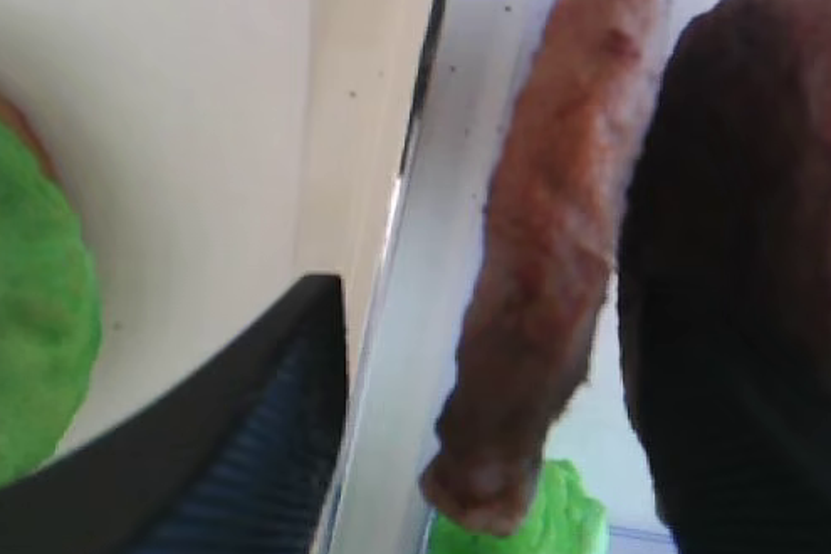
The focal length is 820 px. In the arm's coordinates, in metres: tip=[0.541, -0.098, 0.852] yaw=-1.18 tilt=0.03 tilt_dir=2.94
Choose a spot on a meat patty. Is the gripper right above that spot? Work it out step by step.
Meat patty: pixel (583, 109)
Going straight down, the gripper lands at: (493, 328)
Error right in the picture ≈ 0.011 m
Error up in the picture ≈ 0.039 m
Picture right, in the arm's axes = (cos(yaw), sin(yaw)) = (cos(-1.18), sin(-1.18)) = (0.381, -0.925)
Picture up, in the arm's axes = (-sin(yaw), cos(yaw)) = (0.925, 0.381)
Move = error right * picture right + error up * picture up = 0.011 * (0.381, -0.925) + 0.039 * (0.925, 0.381) = (0.040, 0.005) m
Goal = tip + move = (0.541, -0.098) + (0.040, 0.005) = (0.581, -0.093) m
Length of the move = sqrt(0.040^2 + 0.005^2) = 0.040 m
Lined up (within 0.02 m)? 0.040 >= 0.02, so no
